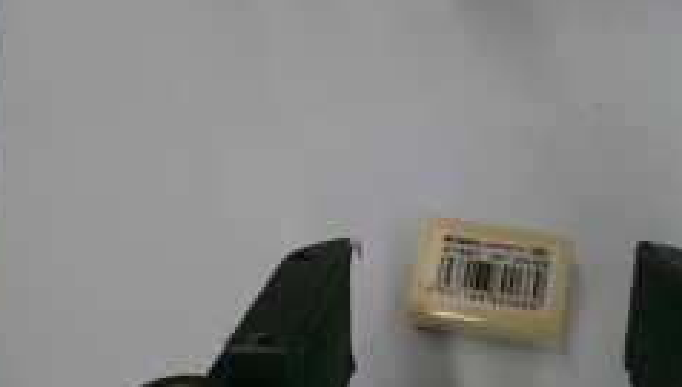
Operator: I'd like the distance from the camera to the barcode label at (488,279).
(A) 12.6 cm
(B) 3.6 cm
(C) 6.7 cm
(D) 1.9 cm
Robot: A
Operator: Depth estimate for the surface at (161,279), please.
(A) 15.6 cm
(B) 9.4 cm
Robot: A
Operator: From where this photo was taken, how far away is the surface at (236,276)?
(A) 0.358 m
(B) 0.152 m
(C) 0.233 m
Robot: B
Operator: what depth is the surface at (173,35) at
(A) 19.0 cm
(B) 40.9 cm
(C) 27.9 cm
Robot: A
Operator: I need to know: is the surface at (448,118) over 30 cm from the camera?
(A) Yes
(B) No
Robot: B
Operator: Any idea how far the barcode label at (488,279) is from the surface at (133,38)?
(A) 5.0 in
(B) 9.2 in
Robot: A
